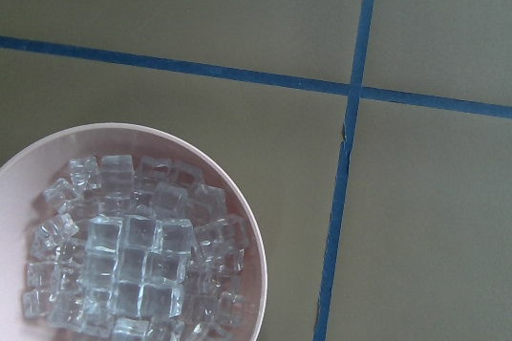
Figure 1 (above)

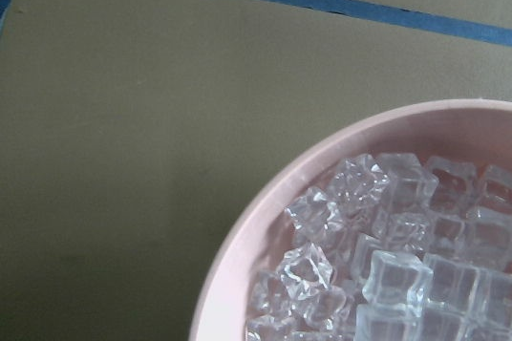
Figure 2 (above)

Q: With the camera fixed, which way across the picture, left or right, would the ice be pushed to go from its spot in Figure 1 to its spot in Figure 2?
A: right
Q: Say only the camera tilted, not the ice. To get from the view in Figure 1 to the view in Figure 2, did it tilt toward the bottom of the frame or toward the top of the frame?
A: toward the top of the frame
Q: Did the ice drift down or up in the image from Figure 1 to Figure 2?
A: down
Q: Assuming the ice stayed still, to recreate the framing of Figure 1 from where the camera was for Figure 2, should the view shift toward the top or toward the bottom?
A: toward the bottom
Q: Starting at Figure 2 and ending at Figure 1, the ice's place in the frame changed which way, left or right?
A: left
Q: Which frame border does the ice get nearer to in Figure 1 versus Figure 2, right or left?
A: left
